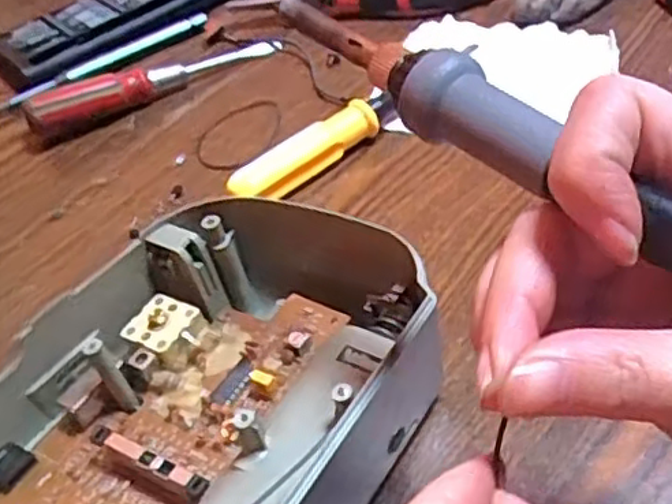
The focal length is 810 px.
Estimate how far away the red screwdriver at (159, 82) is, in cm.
44.6
